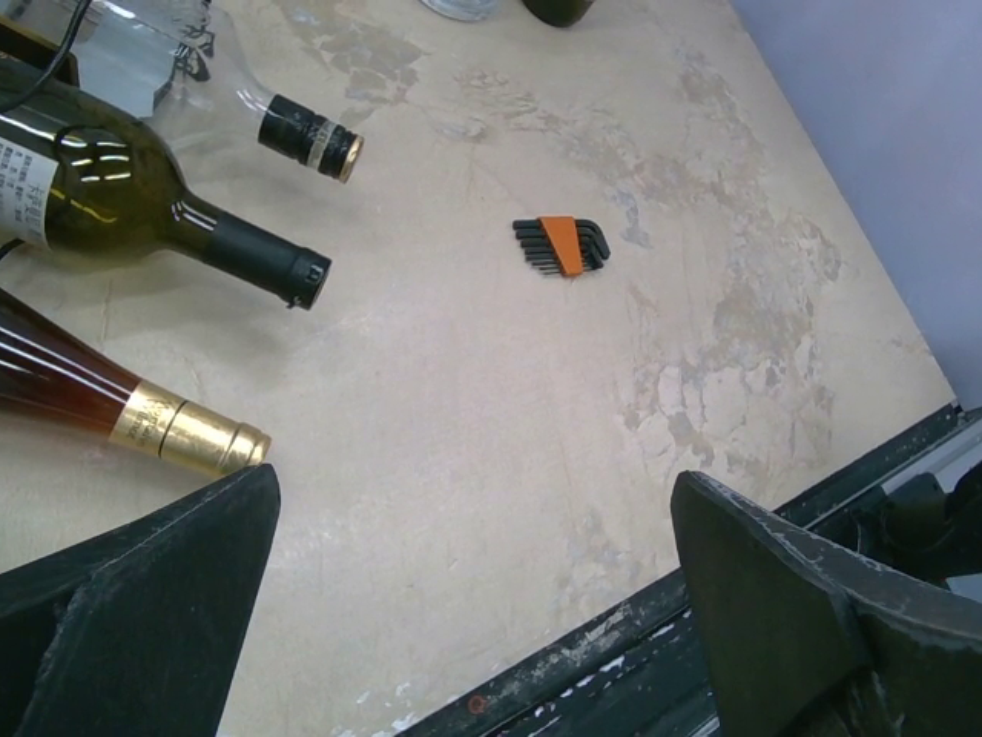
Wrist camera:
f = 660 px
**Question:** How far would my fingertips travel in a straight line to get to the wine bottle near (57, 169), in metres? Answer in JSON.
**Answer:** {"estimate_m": 0.252}

